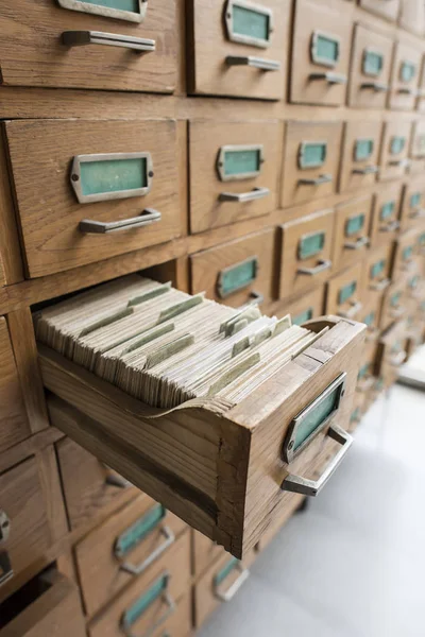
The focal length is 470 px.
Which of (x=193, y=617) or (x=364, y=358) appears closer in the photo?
(x=193, y=617)

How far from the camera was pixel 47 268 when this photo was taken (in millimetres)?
543

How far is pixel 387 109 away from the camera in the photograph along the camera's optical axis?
4.42 feet

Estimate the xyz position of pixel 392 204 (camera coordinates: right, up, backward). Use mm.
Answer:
(597, 379, -1557)

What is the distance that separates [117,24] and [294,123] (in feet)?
1.58

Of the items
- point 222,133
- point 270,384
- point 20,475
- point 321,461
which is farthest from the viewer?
point 222,133

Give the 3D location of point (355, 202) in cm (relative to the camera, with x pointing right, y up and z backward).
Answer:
(39, 32, -128)

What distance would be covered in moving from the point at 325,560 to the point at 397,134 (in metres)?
1.35

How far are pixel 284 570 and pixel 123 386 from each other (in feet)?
4.08

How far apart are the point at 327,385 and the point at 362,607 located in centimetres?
121

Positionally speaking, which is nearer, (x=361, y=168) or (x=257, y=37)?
(x=257, y=37)

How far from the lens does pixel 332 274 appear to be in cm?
126

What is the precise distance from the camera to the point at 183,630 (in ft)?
3.62

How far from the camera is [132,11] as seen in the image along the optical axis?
54 centimetres

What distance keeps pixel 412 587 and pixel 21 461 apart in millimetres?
1302

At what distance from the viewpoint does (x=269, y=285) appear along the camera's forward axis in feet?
3.28

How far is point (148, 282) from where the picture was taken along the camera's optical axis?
714mm

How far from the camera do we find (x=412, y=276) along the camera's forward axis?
192 cm

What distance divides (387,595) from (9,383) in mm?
1326

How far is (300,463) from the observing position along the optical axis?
0.45 meters

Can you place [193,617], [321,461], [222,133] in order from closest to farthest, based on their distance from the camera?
1. [321,461]
2. [222,133]
3. [193,617]

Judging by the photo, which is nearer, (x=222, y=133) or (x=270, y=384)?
(x=270, y=384)

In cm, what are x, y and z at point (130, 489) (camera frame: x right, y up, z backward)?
(-14, -29, -80)
